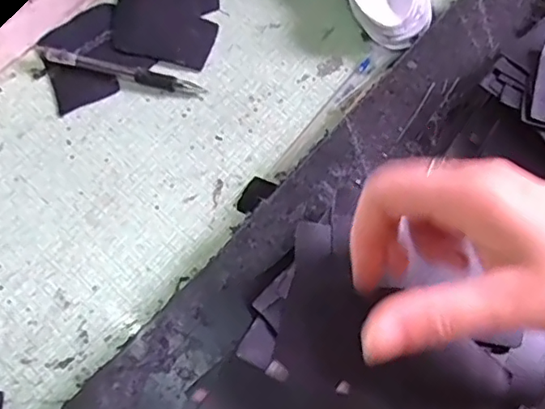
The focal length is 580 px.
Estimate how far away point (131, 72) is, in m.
0.42
